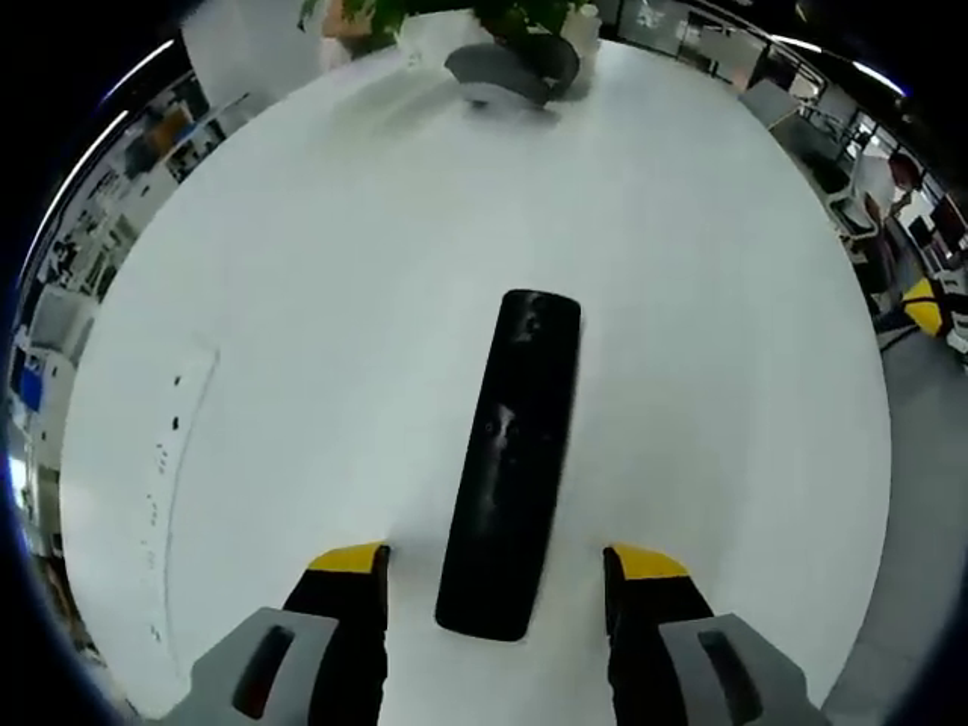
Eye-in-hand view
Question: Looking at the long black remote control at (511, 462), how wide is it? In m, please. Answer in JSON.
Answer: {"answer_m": 0.038}

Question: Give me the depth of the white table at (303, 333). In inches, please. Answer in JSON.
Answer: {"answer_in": 6.1}

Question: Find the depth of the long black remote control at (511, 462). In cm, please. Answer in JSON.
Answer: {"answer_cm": 12.3}

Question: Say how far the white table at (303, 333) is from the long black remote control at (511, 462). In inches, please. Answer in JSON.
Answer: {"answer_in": 5.3}

